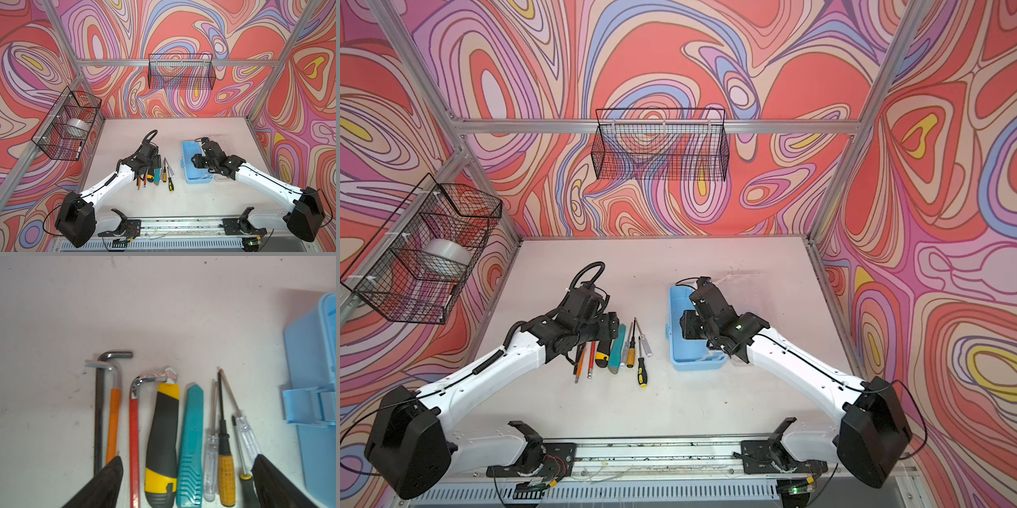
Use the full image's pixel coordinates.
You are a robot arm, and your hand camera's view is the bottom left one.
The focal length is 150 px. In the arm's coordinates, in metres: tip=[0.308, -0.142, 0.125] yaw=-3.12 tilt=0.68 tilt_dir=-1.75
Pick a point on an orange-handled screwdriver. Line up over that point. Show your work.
Orange-handled screwdriver: pixel (226, 476)
Going straight down, the gripper lands at: (172, 438)
Error right in the image ≈ 0.066 m
Error up in the image ≈ -0.044 m
Image right, in the arm's axes = (cos(yaw), sin(yaw)) = (cos(-3.12), sin(-3.12)) = (-1.000, -0.022)
Image up, in the arm's axes = (-sin(yaw), cos(yaw)) = (0.022, -1.000)
Move = error right × image right + error up × image up = 0.066 × (-1.000, -0.022) + (-0.044) × (0.022, -1.000) = (-0.067, 0.043) m
Goal = tip + move = (0.308, -0.142) + (-0.067, 0.043) = (0.241, -0.099) m
Length of the move = √((-0.067)² + 0.043²) = 0.080 m
Lined up to begin with (within 0.02 m)? 0.080 ≥ 0.02, so no
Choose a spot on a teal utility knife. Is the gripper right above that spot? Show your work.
Teal utility knife: pixel (192, 434)
Going straight down, the gripper lands at: (172, 438)
Error right in the image ≈ 0.025 m
Error up in the image ≈ 0.003 m
Image right, in the arm's axes = (cos(yaw), sin(yaw)) = (cos(-3.12), sin(-3.12)) = (-1.000, -0.022)
Image up, in the arm's axes = (-sin(yaw), cos(yaw)) = (0.022, -1.000)
Move = error right × image right + error up × image up = 0.025 × (-1.000, -0.022) + 0.003 × (0.022, -1.000) = (-0.025, -0.004) m
Goal = tip + move = (0.308, -0.142) + (-0.025, -0.004) = (0.283, -0.146) m
Length of the move = √((-0.025)² + (-0.004)²) = 0.025 m
Lined up (within 0.02 m)? 0.025 ≥ 0.02, so no
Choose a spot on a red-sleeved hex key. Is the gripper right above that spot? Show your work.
Red-sleeved hex key: pixel (133, 434)
Going straight down, the gripper lands at: (172, 438)
Error right in the image ≈ -0.049 m
Error up in the image ≈ 0.005 m
Image right, in the arm's axes = (cos(yaw), sin(yaw)) = (cos(-3.12), sin(-3.12)) = (-1.000, -0.022)
Image up, in the arm's axes = (-sin(yaw), cos(yaw)) = (0.022, -1.000)
Move = error right × image right + error up × image up = -0.049 × (-1.000, -0.022) + 0.005 × (0.022, -1.000) = (0.049, -0.004) m
Goal = tip + move = (0.308, -0.142) + (0.049, -0.004) = (0.357, -0.146) m
Length of the move = √(0.049² + (-0.004)²) = 0.049 m
Lined up (within 0.02 m)? 0.049 ≥ 0.02, so no
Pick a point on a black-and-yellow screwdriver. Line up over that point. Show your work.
Black-and-yellow screwdriver: pixel (248, 493)
Going straight down, the gripper lands at: (172, 438)
Error right in the image ≈ 0.099 m
Error up in the image ≈ -0.067 m
Image right, in the arm's axes = (cos(yaw), sin(yaw)) = (cos(-3.12), sin(-3.12)) = (-1.000, -0.022)
Image up, in the arm's axes = (-sin(yaw), cos(yaw)) = (0.022, -1.000)
Move = error right × image right + error up × image up = 0.099 × (-1.000, -0.022) + (-0.067) × (0.022, -1.000) = (-0.100, 0.065) m
Goal = tip + move = (0.308, -0.142) + (-0.100, 0.065) = (0.208, -0.077) m
Length of the move = √((-0.100)² + 0.065²) = 0.119 m
Lined up to begin with (within 0.02 m)? 0.119 ≥ 0.02, so no
